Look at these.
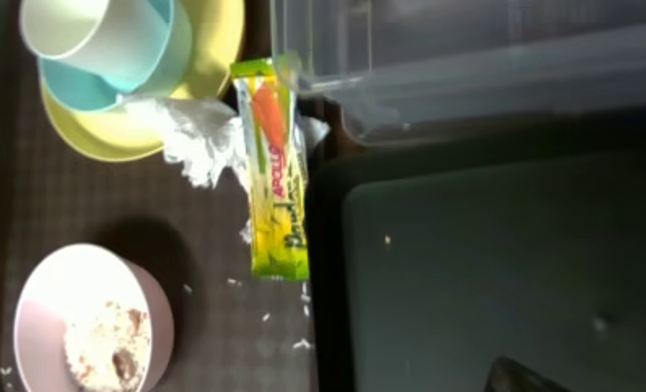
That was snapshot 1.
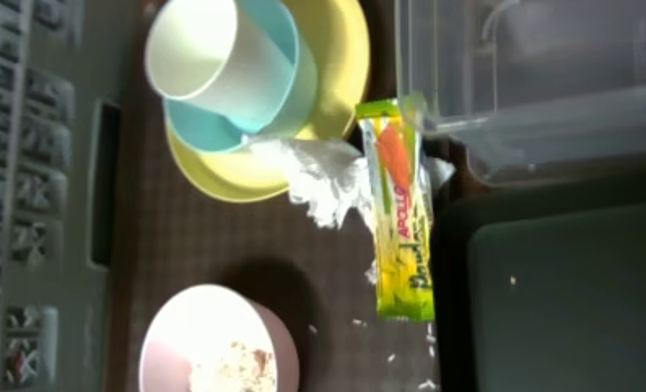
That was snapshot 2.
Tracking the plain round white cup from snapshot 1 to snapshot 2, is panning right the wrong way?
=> no
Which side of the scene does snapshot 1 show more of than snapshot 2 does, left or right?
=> right
